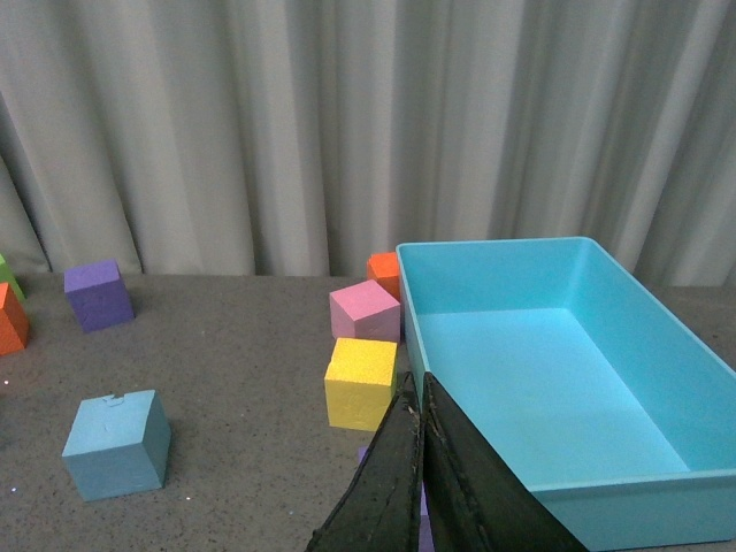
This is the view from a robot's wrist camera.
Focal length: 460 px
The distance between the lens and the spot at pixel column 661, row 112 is 56.3 cm.
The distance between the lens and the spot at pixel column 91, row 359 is 52.3 cm.
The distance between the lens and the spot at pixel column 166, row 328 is 57.4 cm.
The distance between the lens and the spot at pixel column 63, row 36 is 51.7 cm.
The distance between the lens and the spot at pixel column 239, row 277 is 68.0 cm.
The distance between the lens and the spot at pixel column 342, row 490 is 37.8 cm.
